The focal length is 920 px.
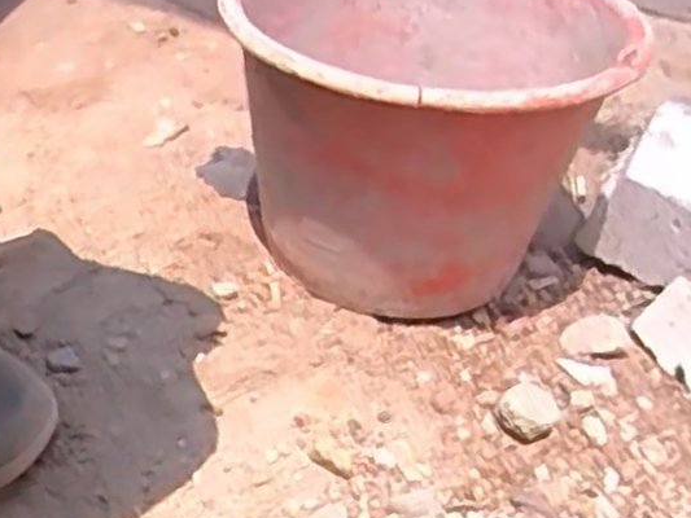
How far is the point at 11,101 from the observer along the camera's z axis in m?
0.818

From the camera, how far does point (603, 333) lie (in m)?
0.678

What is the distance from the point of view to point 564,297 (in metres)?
0.724

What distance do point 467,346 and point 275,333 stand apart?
135mm

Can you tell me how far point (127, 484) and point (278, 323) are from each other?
6.60 inches

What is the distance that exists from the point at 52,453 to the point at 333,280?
22.9 cm

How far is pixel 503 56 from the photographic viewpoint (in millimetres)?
736

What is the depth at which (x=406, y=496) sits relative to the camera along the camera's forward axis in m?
0.542

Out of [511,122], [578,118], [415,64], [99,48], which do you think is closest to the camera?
[511,122]

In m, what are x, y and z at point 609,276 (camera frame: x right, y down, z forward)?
(0.199, 0.014, 0.736)

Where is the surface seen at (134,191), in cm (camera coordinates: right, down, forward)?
(-17.4, -5.6, 74.5)

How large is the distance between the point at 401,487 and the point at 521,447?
9.4 centimetres

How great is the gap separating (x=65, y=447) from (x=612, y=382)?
0.367 m

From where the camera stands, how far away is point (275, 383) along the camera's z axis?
0.609 meters

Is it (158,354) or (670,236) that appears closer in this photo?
(158,354)

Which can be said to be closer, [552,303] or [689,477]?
[689,477]

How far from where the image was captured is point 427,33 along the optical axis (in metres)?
0.765

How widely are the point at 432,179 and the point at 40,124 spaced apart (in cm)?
40.4

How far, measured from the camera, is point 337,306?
67.4 centimetres

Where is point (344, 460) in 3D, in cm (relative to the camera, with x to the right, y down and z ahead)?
(-0.2, 12.2, 56.3)

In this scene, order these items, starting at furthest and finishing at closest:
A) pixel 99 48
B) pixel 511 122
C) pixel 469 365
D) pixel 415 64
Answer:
pixel 99 48 → pixel 415 64 → pixel 469 365 → pixel 511 122

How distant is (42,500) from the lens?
1.680 ft
